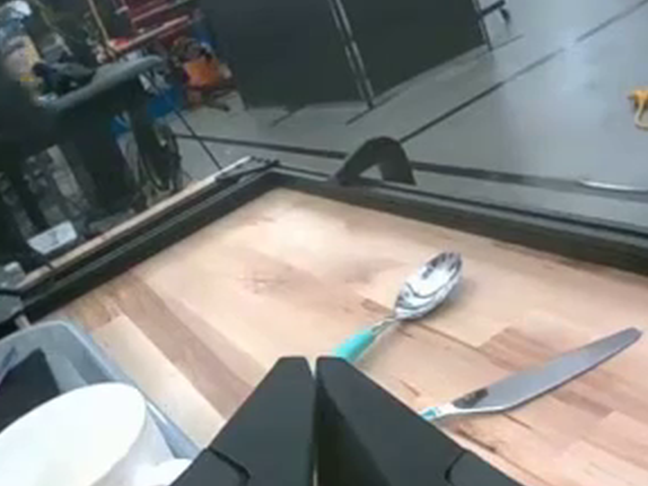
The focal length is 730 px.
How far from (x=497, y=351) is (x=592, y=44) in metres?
3.76

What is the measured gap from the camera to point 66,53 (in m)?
1.54

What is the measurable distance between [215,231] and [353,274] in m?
0.25

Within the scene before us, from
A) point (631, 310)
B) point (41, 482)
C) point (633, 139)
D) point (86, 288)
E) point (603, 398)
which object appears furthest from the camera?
point (633, 139)

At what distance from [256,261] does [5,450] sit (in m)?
0.37

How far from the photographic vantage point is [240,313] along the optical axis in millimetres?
571

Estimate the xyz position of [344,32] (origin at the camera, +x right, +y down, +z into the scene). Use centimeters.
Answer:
(9.0, -105.9, 374.8)

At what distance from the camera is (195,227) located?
2.649ft

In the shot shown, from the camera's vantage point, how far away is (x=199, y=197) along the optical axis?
33.05 inches

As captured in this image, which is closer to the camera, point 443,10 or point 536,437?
point 536,437

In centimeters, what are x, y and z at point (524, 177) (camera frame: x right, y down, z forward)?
(72.9, -24.1, 280.7)

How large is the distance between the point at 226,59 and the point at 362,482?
432.8 cm

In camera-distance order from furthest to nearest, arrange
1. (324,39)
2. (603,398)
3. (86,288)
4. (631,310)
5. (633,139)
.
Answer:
(324,39), (633,139), (86,288), (631,310), (603,398)

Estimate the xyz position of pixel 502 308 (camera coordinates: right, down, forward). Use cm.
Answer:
(10.5, 3.9, 45.1)

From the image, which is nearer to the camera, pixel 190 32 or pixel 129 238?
pixel 129 238

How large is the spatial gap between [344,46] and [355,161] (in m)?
3.21

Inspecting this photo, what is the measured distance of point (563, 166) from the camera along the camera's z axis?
2.79m

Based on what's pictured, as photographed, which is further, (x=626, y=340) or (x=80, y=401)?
(x=626, y=340)

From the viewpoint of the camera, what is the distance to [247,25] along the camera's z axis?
13.184 feet

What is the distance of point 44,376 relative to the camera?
1.921ft

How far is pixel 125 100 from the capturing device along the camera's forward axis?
1311 mm

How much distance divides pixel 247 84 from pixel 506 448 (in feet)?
13.26

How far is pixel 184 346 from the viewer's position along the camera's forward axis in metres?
0.55
